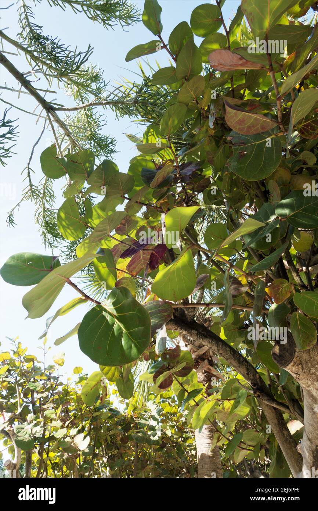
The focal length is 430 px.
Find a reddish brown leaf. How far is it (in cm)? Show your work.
Position in the image: (230, 61)
Endpoints: (209, 57), (263, 66)
Span in pixels = sqrt((263 - 209)^2 + (66 - 57)^2) = 55 px
True span: about 15.4 cm
Depth = focal length * true span / span in pixels = 430 * 15.4 / 55 = 120.4 cm
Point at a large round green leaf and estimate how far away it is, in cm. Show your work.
Position in the image: (116, 330)
Endpoints: (93, 361), (136, 300)
Span in pixels = sqrt((136 - 93)^2 + (361 - 300)^2) = 75 px
True span: about 18.3 cm
Depth = focal length * true span / span in pixels = 430 * 18.3 / 75 = 104.9 cm
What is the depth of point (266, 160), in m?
1.285
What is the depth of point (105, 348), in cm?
104.5
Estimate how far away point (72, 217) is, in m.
1.515
